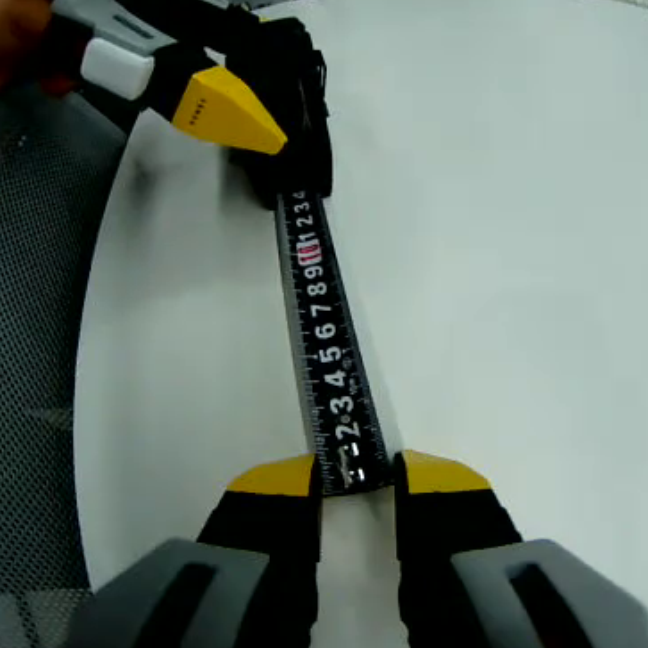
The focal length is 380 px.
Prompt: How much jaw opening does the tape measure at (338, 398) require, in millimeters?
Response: I'd estimate 25 mm.

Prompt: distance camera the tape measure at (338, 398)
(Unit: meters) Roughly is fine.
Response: Depth: 0.13 m.

